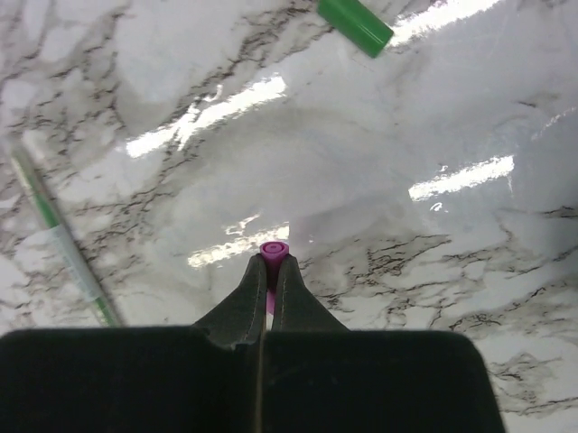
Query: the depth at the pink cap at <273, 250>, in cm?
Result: Approx. 14 cm
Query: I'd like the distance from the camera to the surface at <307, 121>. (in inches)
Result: Approx. 6 in
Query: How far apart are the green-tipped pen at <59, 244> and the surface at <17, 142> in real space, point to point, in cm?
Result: Approx. 6 cm
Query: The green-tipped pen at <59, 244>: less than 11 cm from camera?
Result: No
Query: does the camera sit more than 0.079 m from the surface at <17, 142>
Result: Yes
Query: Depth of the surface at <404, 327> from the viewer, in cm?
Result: Approx. 19 cm
